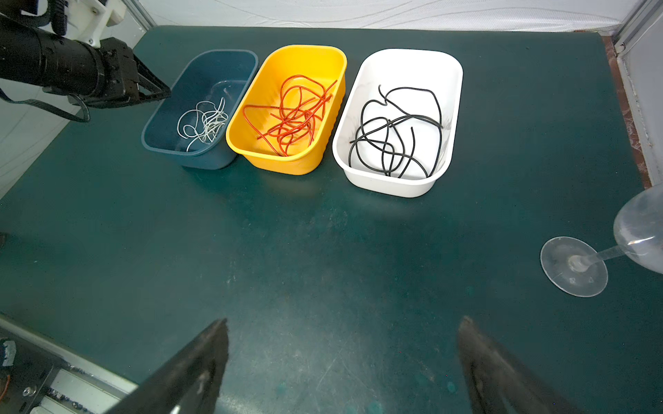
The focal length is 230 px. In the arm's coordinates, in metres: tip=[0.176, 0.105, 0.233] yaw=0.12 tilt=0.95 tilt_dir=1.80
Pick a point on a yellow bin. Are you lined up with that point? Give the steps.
Yellow bin: pixel (286, 161)
Where the gripper would land if lowered straight down: (367, 327)
Offset right in the image: about -0.104 m
Offset up in the image: about 0.206 m
Image right, in the arm's axes = (cos(yaw), sin(yaw)) = (cos(0.12), sin(0.12)) = (0.993, 0.120)
Image up, in the arm's axes = (-sin(yaw), cos(yaw)) = (-0.120, 0.993)
Move = offset right * image right + offset up * image up = -0.104 * (0.993, 0.120) + 0.206 * (-0.120, 0.993) = (-0.128, 0.192) m
Goal = tip + move = (0.176, 0.105) + (-0.128, 0.192) = (0.048, 0.297) m
Length of the move = sqrt((-0.128)^2 + 0.192^2) = 0.231 m
Lined up (within 0.02 m)? 0.231 >= 0.02, so no
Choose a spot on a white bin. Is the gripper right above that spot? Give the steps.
White bin: pixel (394, 186)
Where the gripper would land if lowered straight down: (367, 327)
Offset right in the image: about 0.049 m
Offset up in the image: about 0.161 m
Image right, in the arm's axes = (cos(yaw), sin(yaw)) = (cos(0.12), sin(0.12)) = (0.993, 0.120)
Image up, in the arm's axes = (-sin(yaw), cos(yaw)) = (-0.120, 0.993)
Move = offset right * image right + offset up * image up = 0.049 * (0.993, 0.120) + 0.161 * (-0.120, 0.993) = (0.029, 0.166) m
Goal = tip + move = (0.176, 0.105) + (0.029, 0.166) = (0.205, 0.271) m
Length of the move = sqrt(0.029^2 + 0.166^2) = 0.169 m
Lined up (within 0.02 m)? 0.169 >= 0.02, so no
